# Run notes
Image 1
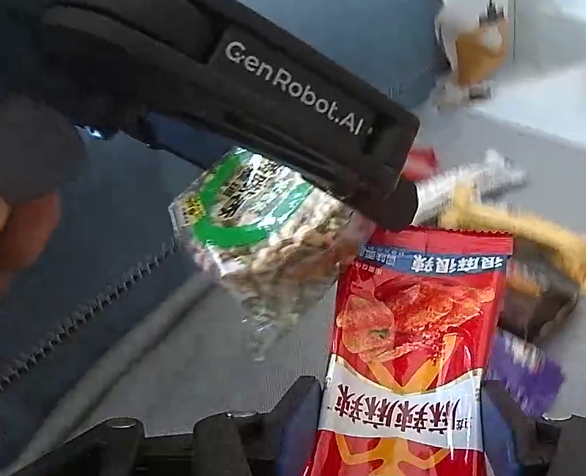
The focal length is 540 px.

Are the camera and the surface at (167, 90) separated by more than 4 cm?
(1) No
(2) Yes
(2) Yes

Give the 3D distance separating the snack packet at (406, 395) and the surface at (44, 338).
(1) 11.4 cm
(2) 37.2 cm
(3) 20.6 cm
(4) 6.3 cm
(3) 20.6 cm

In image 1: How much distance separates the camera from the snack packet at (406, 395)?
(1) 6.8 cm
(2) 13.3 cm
(2) 13.3 cm

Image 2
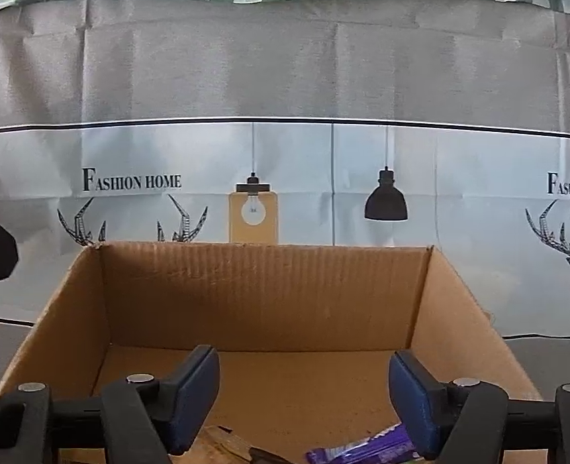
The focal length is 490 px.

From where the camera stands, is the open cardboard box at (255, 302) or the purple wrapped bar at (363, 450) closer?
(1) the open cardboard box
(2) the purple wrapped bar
(2) the purple wrapped bar

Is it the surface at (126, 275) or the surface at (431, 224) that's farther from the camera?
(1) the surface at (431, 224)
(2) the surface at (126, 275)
(1) the surface at (431, 224)

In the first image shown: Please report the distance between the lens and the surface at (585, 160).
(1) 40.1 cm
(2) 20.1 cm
(1) 40.1 cm

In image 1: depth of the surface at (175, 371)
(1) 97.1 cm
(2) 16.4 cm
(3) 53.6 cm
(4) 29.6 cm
(4) 29.6 cm

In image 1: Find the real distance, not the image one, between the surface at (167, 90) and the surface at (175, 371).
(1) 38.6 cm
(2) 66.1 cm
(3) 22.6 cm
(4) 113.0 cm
(3) 22.6 cm

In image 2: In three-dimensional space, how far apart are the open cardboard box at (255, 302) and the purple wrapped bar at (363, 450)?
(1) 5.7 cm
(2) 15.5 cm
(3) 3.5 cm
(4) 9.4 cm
(2) 15.5 cm

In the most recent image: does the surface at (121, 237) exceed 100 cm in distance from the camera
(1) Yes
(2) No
(2) No

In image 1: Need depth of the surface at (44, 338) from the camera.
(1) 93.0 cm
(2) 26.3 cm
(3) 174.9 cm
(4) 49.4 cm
(2) 26.3 cm

